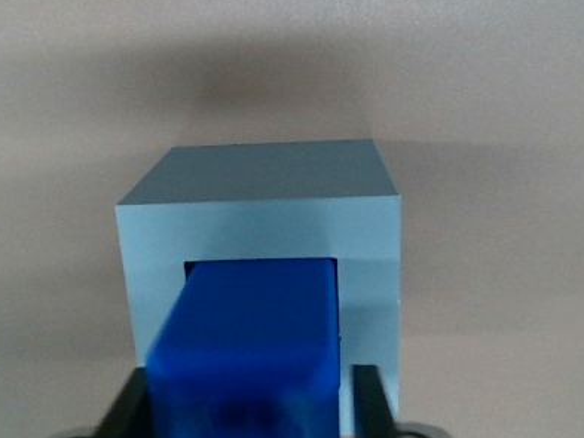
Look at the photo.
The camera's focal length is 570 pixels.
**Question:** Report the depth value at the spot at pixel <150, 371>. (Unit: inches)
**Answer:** 5.3 in.

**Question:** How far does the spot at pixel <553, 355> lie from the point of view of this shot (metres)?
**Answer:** 0.290 m.

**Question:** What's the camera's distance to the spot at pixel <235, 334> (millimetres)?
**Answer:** 140 mm.

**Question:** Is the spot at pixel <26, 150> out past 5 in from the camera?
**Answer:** Yep.

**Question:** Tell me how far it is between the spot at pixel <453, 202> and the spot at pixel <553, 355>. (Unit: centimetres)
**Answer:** 9.9 cm.

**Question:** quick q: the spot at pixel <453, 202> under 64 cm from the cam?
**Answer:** Yep.

